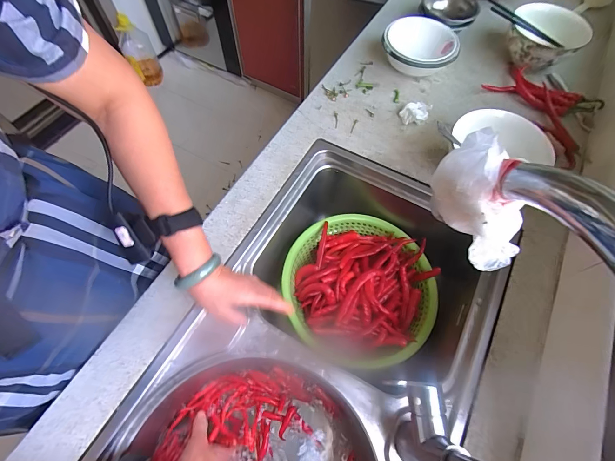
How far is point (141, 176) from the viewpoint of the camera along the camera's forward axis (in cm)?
36.4

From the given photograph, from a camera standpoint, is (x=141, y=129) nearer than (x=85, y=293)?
Yes

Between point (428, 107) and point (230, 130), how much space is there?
1.29 m

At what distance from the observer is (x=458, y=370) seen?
0.47 m

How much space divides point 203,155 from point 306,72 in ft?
2.25

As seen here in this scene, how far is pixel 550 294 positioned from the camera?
1.661 feet

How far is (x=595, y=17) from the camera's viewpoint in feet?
2.79

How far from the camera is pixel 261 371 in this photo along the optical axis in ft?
1.81

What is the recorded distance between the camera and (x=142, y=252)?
15.12 inches

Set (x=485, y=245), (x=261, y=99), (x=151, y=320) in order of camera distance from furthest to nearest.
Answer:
(x=261, y=99) > (x=151, y=320) > (x=485, y=245)

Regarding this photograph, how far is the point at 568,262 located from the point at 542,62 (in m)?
0.47

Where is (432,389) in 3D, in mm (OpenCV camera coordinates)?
(151, 192, 371)

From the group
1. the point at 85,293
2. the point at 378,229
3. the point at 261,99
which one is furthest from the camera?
the point at 261,99

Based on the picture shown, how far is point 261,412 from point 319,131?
0.56 m

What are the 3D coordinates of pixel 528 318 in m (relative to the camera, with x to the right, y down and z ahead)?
(0.353, 0.141, 0.492)

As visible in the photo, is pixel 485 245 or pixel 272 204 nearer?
pixel 485 245

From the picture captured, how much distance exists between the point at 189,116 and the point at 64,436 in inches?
65.03

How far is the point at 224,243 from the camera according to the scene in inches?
21.29

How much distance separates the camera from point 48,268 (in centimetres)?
33.8

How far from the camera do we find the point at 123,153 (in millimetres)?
357

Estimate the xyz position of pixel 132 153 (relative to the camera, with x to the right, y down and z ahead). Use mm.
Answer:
(-203, -89, 356)

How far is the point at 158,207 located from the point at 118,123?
0.10 meters

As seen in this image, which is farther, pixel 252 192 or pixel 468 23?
pixel 468 23
